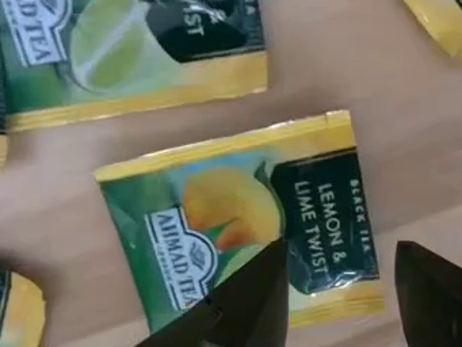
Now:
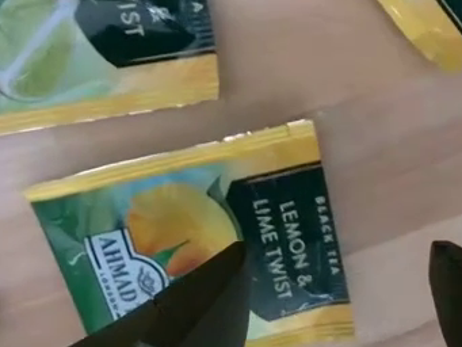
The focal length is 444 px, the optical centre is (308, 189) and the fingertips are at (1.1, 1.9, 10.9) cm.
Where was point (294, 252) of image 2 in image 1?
[330, 230]
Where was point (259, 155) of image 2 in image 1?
[300, 141]
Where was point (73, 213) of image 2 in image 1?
[135, 192]
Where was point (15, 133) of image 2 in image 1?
[88, 120]
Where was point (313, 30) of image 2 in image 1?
[348, 30]
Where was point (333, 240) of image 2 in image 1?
[366, 220]
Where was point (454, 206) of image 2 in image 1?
out of view
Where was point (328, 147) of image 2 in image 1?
[362, 134]
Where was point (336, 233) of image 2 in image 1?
[368, 213]
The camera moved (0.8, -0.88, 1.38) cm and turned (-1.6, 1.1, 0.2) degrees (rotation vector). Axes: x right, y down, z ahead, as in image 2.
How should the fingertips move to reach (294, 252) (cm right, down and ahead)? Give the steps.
Match in image 1: (330, 230)
Lens distortion: small
Corrected for the turn = (330, 230) rotated by (1.6, -1.1, -0.2) degrees = (322, 217)
Disparity in y = 217 - 252 = -35 px
Pixels from centre = 217 - 189 = 28 px
Depth = (focal length * move down - pixels from centre * move ahead) / disparity = (444 * (-0.88) - 28 * 1.38) / (-35) = (-390.72 - 38.64) / (-35) = -429.36 / (-35) = 12.3 cm
Right of the camera = (x - centre x) * depth / focal length = (294 - 308) * 12.3 / 444 = -0.4 cm
Down from the camera = (y - centre y) * depth / focal length = (252 - 189) * 12.3 / 444 = 1.7 cm
Offset = (right, down, depth) - fingertips = (-0.4, 1.7, 12.3) - (1.1, 1.9, 10.9) = (-1.5, -0.2, 1.4) cm
Between the fingers? maybe
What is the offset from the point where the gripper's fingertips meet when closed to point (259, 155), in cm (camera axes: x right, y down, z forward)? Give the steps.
Match in image 1: (300, 141)
Lens distortion: small
Corrected for the turn = (300, 141) rotated by (1.6, -1.1, -0.2) degrees = (291, 128)
Disparity in x = 291 - 259 = 32 px
Pixels from centre = 291 - 308 = -17 px
Depth = (focal length * move right - pixels from centre * move ahead) / disparity = (444 * 0.8 - (-17) * 1.38) / 32 = (355.2 - (-23.46)) / 32 = 378.66 / 32 = 11.8 cm
Right of the camera = (x - centre x) * depth / focal length = (259 - 308) * 11.8 / 444 = -1.3 cm
Down from the camera = (y - centre y) * depth / focal length = (155 - 189) * 11.8 / 444 = -0.9 cm
Offset = (right, down, depth) - fingertips = (-1.3, -0.9, 11.8) - (1.1, 1.9, 10.9) = (-2.4, -2.8, 0.9) cm
Between the fingers? no
